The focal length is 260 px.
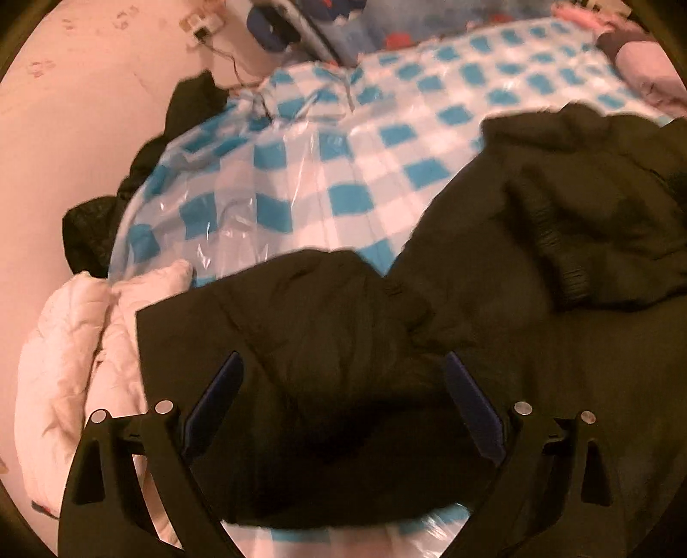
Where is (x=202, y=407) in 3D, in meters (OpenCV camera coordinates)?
(-0.046, 0.042, 0.072)

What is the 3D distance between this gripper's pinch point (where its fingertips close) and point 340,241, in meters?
0.186

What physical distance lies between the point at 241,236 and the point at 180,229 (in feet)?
0.314

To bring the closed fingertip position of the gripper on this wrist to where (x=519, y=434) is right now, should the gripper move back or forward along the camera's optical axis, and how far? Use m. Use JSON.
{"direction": "back", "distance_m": 0.076}

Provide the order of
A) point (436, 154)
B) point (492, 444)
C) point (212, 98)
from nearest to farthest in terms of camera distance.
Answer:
point (492, 444) → point (436, 154) → point (212, 98)

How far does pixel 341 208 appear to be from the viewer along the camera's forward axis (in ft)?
1.080

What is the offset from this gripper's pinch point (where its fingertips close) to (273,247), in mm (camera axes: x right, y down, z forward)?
(-82, -75, 186)

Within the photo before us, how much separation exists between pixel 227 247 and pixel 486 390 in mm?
306

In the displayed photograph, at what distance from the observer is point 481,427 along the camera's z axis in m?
0.069

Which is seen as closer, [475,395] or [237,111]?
[475,395]

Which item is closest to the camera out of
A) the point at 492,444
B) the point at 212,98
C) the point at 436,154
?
the point at 492,444

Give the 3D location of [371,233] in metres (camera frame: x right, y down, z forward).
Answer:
(0.033, -0.052, 0.293)

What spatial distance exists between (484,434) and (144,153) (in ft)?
1.864

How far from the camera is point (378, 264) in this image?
267 millimetres

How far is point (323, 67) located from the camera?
499mm

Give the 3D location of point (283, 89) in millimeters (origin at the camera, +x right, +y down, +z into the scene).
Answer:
(-124, -405, 452)

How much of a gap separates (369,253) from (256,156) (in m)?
0.252

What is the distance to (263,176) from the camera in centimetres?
36.2

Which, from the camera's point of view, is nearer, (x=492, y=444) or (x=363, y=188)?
(x=492, y=444)

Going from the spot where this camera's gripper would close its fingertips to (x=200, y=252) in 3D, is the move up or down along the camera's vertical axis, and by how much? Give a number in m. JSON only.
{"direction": "up", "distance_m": 0.070}

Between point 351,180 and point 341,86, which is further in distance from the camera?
point 341,86

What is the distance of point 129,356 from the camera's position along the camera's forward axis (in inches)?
7.52

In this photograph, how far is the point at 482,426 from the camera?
69 mm

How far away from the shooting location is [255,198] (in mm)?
339

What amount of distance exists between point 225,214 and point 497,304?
0.318 metres

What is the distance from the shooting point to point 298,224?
1.104 feet

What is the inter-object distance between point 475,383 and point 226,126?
0.488 m
